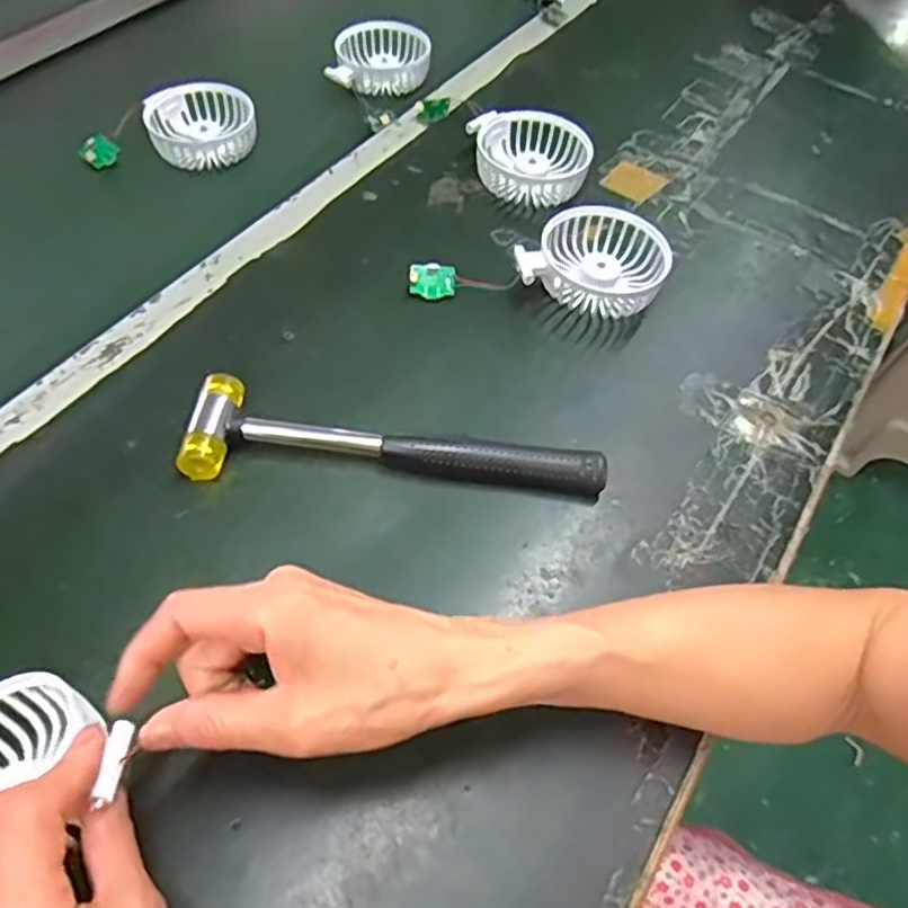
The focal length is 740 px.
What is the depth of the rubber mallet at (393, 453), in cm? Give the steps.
Edges: (181, 440), (606, 461)
Real span ≈ 25.2 cm
Apparent span = √((606 - 181)² + (461 - 440)²) = 426 px
Distance = focal length × real span / apparent span = 740 × 25.2 / 426 = 43.8 cm
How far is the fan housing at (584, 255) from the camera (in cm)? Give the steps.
Edges: (514, 261), (672, 261)
Real span ≈ 11.5 cm
Apparent span = 672 - 514 = 158 px
Distance = focal length × real span / apparent span = 740 × 11.5 / 158 = 53.9 cm
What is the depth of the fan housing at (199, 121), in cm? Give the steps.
Edges: (143, 124), (257, 124)
Real span ≈ 9.9 cm
Apparent span = 257 - 143 = 114 px
Distance = focal length × real span / apparent span = 740 × 9.9 / 114 = 64.3 cm
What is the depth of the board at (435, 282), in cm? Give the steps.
Edges: (408, 282), (457, 282)
Real span ≈ 3.4 cm
Apparent span = 457 - 408 = 49 px
Distance = focal length × real span / apparent span = 740 × 3.4 / 49 = 51.3 cm
